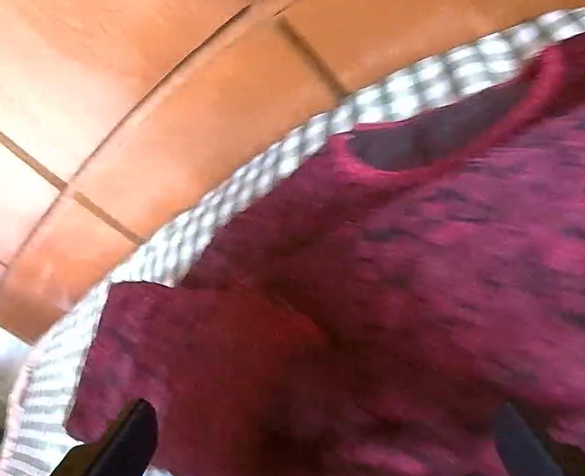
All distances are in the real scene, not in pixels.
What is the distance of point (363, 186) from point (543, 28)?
194 millimetres

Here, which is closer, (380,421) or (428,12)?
(380,421)

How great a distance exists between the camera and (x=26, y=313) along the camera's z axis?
0.84 metres

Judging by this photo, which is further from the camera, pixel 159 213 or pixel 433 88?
pixel 159 213

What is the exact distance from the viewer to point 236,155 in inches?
17.81

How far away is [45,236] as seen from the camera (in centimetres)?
60.1

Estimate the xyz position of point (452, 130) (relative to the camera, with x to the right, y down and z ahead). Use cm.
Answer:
(9.9, -6.9, 24.4)

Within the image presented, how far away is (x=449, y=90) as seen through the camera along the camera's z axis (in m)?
0.28

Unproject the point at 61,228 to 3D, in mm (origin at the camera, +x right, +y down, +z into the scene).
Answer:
(-360, -22, 584)

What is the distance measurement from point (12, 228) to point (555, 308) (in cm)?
73.7

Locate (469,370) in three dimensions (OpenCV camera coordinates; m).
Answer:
(0.068, 0.050, 0.146)

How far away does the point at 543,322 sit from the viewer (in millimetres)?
131

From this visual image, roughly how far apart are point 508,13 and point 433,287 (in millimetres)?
264

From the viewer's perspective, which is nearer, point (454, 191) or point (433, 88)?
point (454, 191)

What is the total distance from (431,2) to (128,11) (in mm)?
263

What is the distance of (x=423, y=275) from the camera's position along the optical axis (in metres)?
0.17

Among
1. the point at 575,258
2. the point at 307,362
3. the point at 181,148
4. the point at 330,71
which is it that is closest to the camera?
the point at 575,258

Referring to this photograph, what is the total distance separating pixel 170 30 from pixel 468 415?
375mm

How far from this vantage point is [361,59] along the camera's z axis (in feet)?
1.13

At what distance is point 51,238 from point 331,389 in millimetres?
591

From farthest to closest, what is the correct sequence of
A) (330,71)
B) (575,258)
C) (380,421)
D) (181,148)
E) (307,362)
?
(181,148), (330,71), (307,362), (380,421), (575,258)

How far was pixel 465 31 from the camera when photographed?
302 millimetres

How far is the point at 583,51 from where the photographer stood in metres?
0.19
